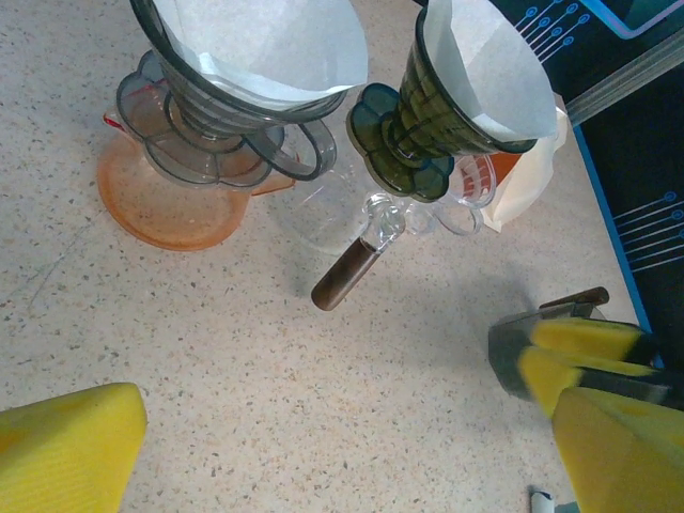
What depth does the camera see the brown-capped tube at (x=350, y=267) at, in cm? 29.3
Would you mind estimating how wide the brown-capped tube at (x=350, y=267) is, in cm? 2.1
